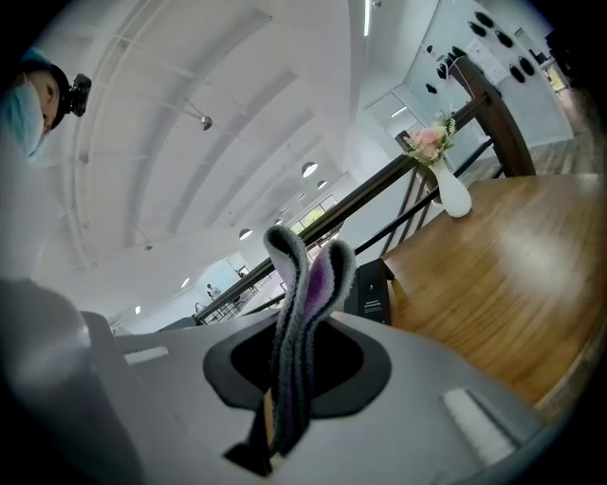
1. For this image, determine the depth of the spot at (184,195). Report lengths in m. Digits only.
3.56
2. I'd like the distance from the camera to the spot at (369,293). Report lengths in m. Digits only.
0.40
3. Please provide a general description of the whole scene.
The photo shows a bright indoor space with a high white ceiling and hanging lamps, seen through a wide-angle lens. In the foreground is a folded striped piece of fabric at the gripper, and to the right is a brown table with a white vase of flowers beside a dark railing. Part of a person's face is visible at the upper left.
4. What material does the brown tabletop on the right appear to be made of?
The tabletop appears to be made of wood.
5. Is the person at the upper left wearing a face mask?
Yes, the person is wearing a light blue face mask.
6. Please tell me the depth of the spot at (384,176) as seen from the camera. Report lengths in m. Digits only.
0.61
